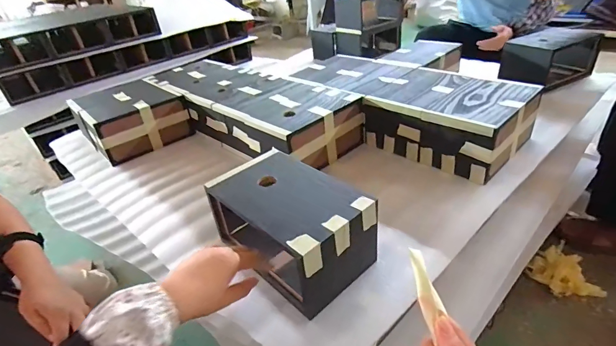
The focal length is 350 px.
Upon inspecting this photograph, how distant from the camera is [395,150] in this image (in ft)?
2.399

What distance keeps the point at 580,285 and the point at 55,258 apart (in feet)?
5.708

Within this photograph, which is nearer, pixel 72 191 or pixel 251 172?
pixel 251 172

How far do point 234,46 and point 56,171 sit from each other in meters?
1.011

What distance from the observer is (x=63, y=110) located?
4.430ft

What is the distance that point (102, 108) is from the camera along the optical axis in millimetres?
912

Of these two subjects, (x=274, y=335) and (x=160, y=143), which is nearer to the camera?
(x=274, y=335)

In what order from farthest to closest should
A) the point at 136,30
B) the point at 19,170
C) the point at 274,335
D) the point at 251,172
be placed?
1. the point at 19,170
2. the point at 136,30
3. the point at 251,172
4. the point at 274,335

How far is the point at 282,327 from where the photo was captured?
42.4 centimetres

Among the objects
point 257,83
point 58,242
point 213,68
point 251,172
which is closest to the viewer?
point 251,172

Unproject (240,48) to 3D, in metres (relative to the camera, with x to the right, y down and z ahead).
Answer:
(-0.362, -0.662, 1.848)

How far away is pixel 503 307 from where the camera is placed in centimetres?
94.9

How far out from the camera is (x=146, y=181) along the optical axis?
754mm

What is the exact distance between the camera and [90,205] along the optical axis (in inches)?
35.09

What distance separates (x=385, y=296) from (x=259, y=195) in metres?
0.211

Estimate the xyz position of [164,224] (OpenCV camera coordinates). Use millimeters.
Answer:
(-255, 91, 617)

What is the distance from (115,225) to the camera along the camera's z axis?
82.3cm

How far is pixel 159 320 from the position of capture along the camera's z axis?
32.7 centimetres

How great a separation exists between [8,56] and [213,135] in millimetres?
1035

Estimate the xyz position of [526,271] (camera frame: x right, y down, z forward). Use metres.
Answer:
(0.632, 0.284, 1.003)

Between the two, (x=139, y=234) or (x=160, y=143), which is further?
(x=160, y=143)

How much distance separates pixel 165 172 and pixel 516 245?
2.370ft

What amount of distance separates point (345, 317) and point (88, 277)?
561 millimetres
